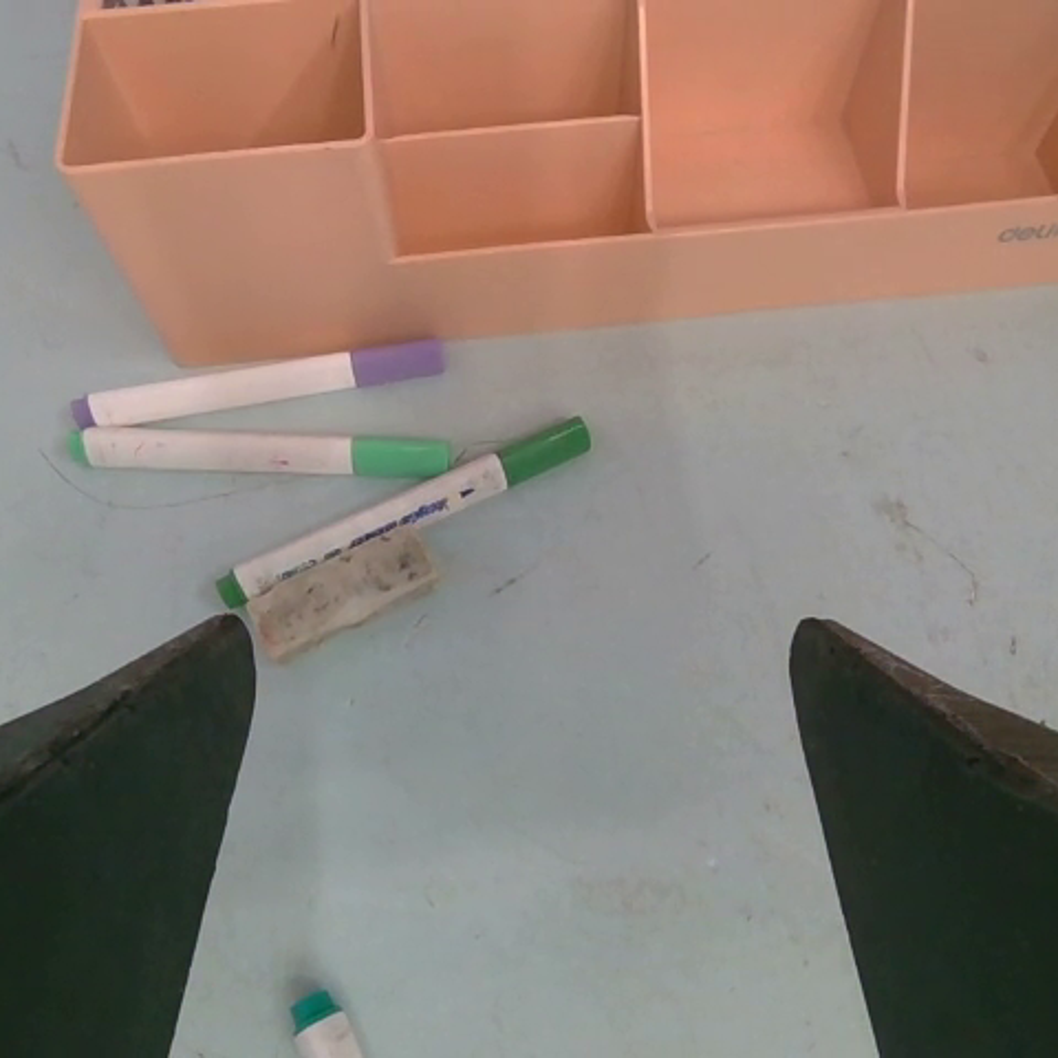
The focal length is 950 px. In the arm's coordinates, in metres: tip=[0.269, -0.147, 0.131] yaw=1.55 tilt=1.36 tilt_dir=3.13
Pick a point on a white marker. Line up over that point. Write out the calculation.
White marker: pixel (263, 384)
Spot straight below the gripper: (524, 805)
Error right in the picture ≈ -0.086 m
Error up in the picture ≈ 0.132 m
Picture right, in the arm's axes = (cos(yaw), sin(yaw)) = (cos(1.55), sin(1.55)) = (0.021, 1.000)
Picture up, in the arm's axes = (-sin(yaw), cos(yaw)) = (-1.000, 0.021)
Move = error right × picture right + error up × picture up = -0.086 × (0.021, 1.000) + 0.132 × (-1.000, 0.021) = (-0.134, -0.083) m
Goal = tip + move = (0.269, -0.147) + (-0.134, -0.083) = (0.135, -0.230) m
Length of the move = √((-0.134)² + (-0.083)²) = 0.158 m
Lined up already (within 0.02 m)? 0.158 ≥ 0.02, so no
